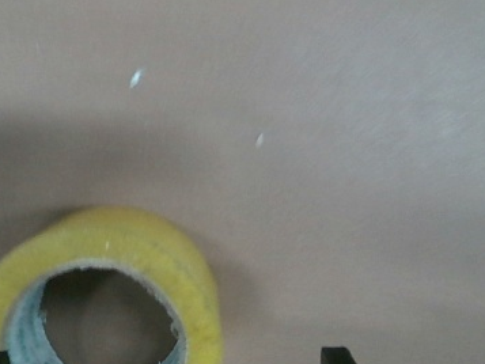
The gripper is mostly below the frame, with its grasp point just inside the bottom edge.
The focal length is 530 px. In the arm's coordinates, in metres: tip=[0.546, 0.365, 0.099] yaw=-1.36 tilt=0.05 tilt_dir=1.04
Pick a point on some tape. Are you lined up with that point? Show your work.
Tape: at (95, 342)
Where the gripper would land: (178, 307)
Gap right in the picture ≈ -0.045 m
Gap up in the picture ≈ -0.034 m
Picture right, in the arm's axes = (cos(yaw), sin(yaw)) = (cos(-1.36), sin(-1.36)) = (0.209, -0.978)
Picture up, in the arm's axes = (-sin(yaw), cos(yaw)) = (0.978, 0.209)
Move = gap right × picture right + gap up × picture up = -0.045 × (0.209, -0.978) + (-0.034) × (0.978, 0.209) = (-0.043, 0.037) m
New position = tip + move = (0.546, 0.365) + (-0.043, 0.037) = (0.503, 0.402) m
Distance to move = √((-0.043)² + 0.037²) = 0.057 m
Lined up (within 0.02 m)? 0.057 ≥ 0.02, so no
